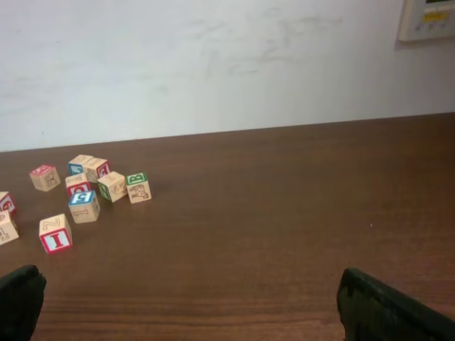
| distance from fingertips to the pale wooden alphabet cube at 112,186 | 357 mm |
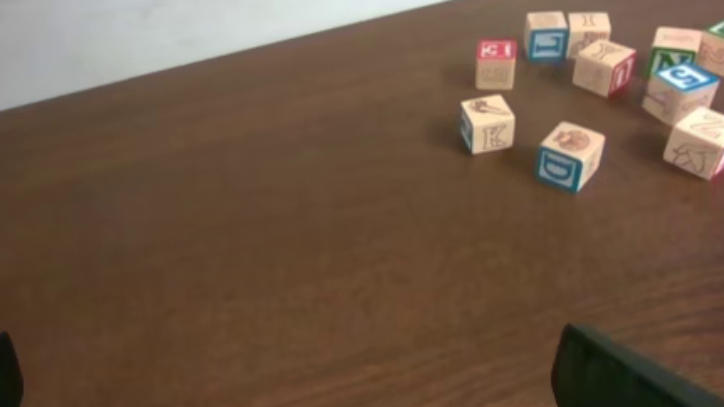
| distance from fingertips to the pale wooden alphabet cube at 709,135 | 367 mm |
